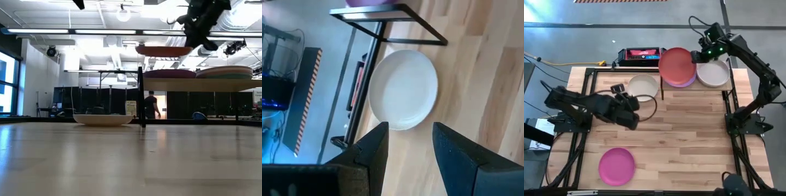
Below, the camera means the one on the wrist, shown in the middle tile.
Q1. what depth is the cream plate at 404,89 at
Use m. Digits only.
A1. 0.5

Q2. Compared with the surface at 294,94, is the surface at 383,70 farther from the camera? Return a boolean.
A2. false

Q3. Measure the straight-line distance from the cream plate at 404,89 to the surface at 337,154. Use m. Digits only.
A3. 1.7

